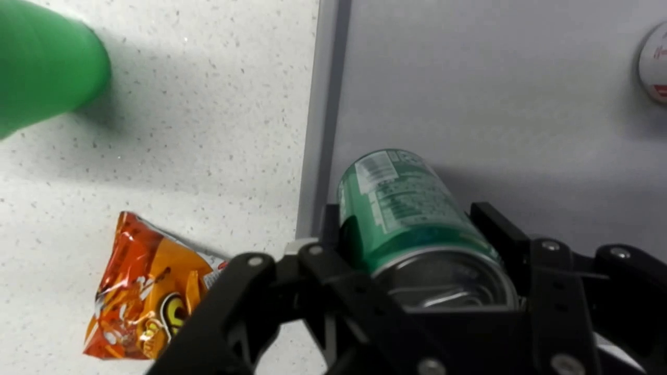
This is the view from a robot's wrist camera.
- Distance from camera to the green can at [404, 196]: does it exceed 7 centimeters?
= yes
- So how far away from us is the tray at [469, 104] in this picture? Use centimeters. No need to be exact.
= 27
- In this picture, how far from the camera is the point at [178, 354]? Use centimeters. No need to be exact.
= 8
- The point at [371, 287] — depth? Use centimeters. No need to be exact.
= 9
